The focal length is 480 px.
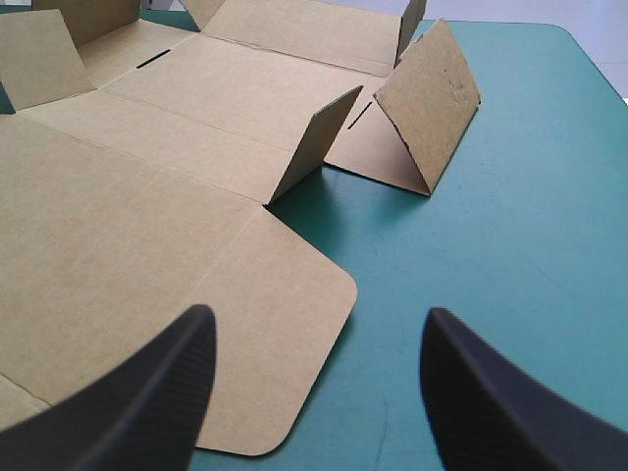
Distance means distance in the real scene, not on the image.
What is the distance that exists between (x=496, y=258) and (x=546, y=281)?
36 mm

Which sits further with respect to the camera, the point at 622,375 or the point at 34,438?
the point at 622,375

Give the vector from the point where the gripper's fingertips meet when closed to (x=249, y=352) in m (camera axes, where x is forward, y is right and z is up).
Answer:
(0.171, -0.039, -0.052)

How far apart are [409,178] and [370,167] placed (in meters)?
0.037

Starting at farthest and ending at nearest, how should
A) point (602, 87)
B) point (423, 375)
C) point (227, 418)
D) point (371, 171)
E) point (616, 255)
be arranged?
1. point (602, 87)
2. point (371, 171)
3. point (616, 255)
4. point (227, 418)
5. point (423, 375)

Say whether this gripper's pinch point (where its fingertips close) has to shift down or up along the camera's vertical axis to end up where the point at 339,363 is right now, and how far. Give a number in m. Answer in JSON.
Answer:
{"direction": "down", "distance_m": 0.058}

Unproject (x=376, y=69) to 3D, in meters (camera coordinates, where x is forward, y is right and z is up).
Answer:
(0.585, 0.077, 0.173)

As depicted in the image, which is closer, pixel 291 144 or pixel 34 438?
pixel 34 438

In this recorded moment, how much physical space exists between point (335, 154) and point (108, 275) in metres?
0.222

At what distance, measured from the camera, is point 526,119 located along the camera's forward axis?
0.506 metres

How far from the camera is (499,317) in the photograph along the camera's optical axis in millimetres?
319

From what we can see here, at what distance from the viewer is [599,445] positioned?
6.6cm

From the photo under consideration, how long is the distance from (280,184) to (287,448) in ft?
0.630

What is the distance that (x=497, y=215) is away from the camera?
0.394 meters

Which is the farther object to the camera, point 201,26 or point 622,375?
point 201,26

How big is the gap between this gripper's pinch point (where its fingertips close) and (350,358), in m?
0.181

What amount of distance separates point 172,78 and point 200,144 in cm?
13.9

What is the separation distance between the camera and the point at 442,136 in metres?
0.442

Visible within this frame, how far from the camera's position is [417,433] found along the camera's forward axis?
26.2 centimetres

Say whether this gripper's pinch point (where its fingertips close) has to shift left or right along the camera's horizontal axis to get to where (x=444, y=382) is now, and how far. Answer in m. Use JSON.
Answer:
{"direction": "right", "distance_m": 0.027}

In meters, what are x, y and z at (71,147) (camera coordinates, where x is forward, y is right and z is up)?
(0.445, -0.219, 0.059)

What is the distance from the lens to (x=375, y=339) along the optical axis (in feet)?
0.998

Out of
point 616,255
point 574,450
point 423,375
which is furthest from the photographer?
point 616,255

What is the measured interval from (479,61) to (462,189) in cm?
26.7

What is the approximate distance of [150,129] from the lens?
0.473 m

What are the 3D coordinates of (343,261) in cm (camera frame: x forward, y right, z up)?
(35.2, 2.3, -3.6)

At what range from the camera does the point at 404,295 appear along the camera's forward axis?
33.1cm
